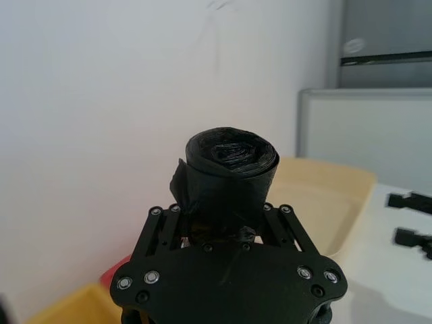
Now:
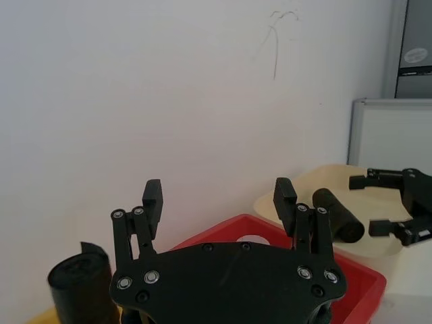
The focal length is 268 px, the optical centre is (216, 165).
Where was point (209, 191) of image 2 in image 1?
[154, 199]
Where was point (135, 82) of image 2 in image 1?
[49, 87]
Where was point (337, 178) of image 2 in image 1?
[288, 172]
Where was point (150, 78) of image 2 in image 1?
[69, 82]
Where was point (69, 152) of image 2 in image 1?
out of view
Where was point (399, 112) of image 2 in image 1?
[341, 102]
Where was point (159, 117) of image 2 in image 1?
[86, 125]
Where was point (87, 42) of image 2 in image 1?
out of view
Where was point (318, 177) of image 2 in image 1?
hidden
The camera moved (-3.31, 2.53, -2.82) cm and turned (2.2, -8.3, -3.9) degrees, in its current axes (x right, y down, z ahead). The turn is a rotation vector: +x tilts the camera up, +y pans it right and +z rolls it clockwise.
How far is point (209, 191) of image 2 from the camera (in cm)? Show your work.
Match in image 1: (154, 199)
Lens distortion: small
Corrected for the turn = (154, 199) rotated by (-2.2, 8.3, 3.9) degrees = (191, 206)
Parallax in x = 191 − 209 = -18 px
Pixels from centre = 191 − 216 = -25 px
Depth = (focal length × move right − pixels from centre × move ahead) ÷ parallax = (268 × (-3.31) − (-25) × (-2.82)) ÷ (-18) = (-887.08 − 70.5) ÷ (-18) = -957.58 ÷ (-18) = 53.2 cm
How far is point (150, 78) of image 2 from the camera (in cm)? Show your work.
Match in image 1: (69, 82)
Lens distortion: small
Corrected for the turn = (69, 82) rotated by (-2.2, 8.3, 3.9) degrees = (122, 90)
Parallax in x = 122 − 150 = -28 px
Pixels from centre = 122 − 216 = -94 px
Depth = (focal length × move right − pixels from centre × move ahead) ÷ parallax = (268 × (-3.31) − (-94) × (-2.82)) ÷ (-28) = (-887.08 − 265.08) ÷ (-28) = -1152.16 ÷ (-28) = 41.1 cm
